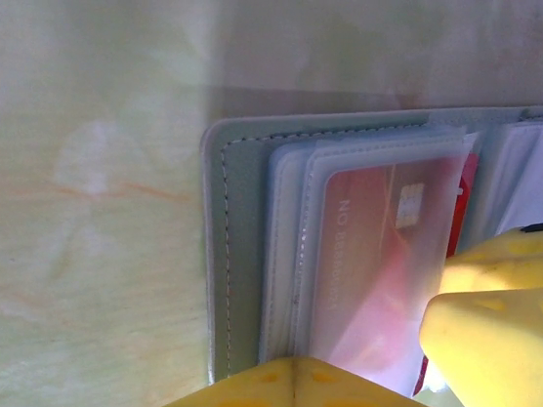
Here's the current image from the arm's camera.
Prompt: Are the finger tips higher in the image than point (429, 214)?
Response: No.

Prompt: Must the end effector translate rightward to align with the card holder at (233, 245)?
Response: no

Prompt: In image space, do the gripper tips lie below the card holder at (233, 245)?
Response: Yes.

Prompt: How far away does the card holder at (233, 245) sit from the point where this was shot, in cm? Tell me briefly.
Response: 7.9 cm from the camera.

